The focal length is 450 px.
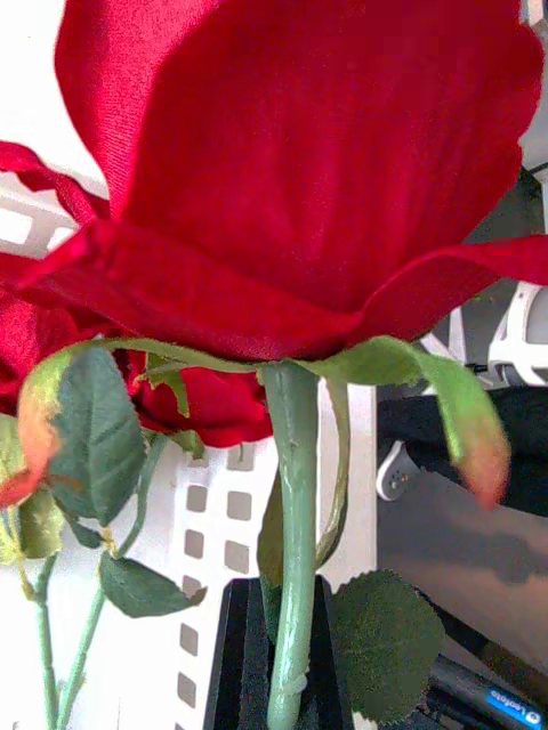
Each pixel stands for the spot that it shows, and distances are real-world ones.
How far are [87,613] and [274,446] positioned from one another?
0.444ft

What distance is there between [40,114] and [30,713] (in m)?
0.323

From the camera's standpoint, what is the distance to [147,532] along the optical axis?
0.257m

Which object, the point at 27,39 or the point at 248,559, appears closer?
the point at 248,559

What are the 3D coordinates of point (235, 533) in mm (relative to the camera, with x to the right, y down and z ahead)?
(-16, 84, 227)

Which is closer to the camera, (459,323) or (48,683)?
(48,683)

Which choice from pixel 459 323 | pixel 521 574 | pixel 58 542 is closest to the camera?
pixel 58 542

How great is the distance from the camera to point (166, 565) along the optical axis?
26.1cm

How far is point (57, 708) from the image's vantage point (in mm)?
219

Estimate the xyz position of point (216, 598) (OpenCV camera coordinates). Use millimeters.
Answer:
(-27, 120, 230)

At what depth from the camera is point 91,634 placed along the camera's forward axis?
0.231m

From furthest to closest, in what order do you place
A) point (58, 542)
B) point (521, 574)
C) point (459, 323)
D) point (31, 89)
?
point (459, 323) > point (521, 574) > point (31, 89) > point (58, 542)

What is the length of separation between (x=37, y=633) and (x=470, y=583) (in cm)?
143.3

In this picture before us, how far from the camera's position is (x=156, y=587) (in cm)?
19.2

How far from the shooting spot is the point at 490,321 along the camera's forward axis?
6.214 ft

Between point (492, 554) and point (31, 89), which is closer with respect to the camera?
point (31, 89)

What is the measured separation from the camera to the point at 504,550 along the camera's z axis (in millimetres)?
1311

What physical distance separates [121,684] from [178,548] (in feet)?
0.244

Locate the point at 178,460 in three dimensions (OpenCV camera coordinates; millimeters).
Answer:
(-55, 57, 274)

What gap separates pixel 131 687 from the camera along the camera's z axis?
241 mm

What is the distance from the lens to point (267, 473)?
21.7cm

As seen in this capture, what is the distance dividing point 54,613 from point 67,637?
0.015 meters

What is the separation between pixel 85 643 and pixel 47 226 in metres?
0.205
